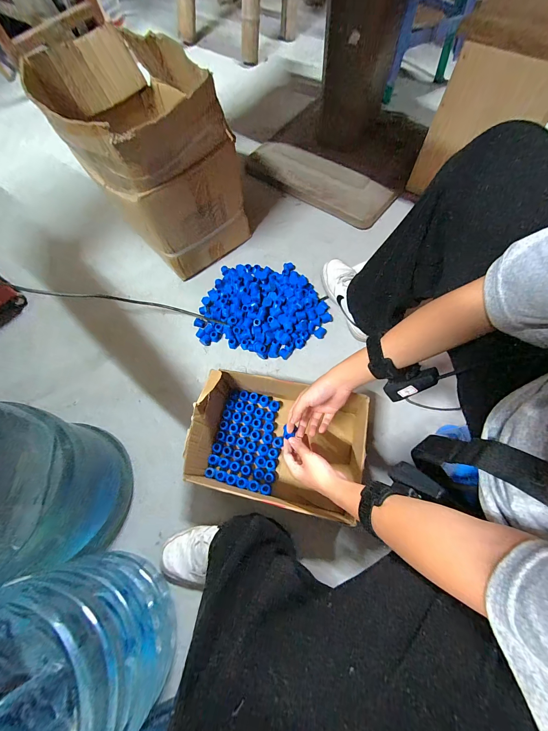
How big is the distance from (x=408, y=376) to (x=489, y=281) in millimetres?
148

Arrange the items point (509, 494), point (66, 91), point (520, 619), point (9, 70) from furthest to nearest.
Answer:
point (9, 70), point (66, 91), point (509, 494), point (520, 619)

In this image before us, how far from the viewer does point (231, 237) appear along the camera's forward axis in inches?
31.12

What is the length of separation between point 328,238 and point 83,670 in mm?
968

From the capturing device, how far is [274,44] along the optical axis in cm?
117.8

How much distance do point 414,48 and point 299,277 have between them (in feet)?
3.440

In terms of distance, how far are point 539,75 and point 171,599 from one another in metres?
1.215

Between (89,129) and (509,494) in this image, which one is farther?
(89,129)

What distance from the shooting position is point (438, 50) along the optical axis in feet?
3.373

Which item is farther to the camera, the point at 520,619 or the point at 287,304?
the point at 287,304

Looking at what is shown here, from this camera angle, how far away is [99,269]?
0.776 meters

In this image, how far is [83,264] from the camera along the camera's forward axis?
2.601ft

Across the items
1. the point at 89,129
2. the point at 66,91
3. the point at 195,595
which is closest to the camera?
the point at 89,129

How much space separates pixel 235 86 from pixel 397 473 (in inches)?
67.53

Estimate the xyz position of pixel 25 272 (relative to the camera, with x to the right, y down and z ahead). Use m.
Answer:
(-0.732, -0.272, 0.823)

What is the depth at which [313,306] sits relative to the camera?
71.4cm

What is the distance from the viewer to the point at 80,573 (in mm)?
397

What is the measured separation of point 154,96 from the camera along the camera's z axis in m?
0.696

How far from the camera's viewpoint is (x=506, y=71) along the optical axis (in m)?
0.558

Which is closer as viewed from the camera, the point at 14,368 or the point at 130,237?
the point at 14,368

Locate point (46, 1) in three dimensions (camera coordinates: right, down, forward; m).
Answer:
(-0.815, -1.303, 1.002)

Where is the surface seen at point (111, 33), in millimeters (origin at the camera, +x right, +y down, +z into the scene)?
(-354, -725, 611)

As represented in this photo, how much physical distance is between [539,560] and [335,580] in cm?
41.2
